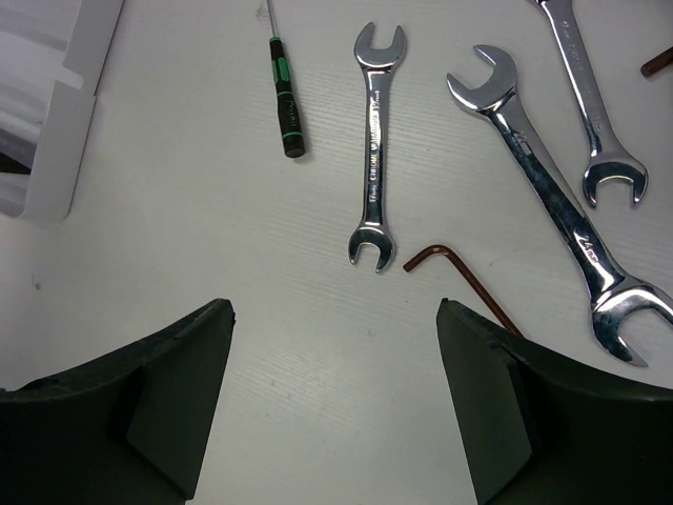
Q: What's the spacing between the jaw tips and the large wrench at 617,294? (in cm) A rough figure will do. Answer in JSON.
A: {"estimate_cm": 20}
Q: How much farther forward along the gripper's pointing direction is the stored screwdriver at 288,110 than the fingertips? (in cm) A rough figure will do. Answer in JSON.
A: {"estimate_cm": 20}
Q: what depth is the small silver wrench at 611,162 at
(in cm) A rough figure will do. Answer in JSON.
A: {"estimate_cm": 25}
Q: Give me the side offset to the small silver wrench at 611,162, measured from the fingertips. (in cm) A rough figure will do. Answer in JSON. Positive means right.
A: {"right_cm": 17}
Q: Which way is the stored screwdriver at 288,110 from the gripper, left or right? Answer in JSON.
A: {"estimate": "left"}
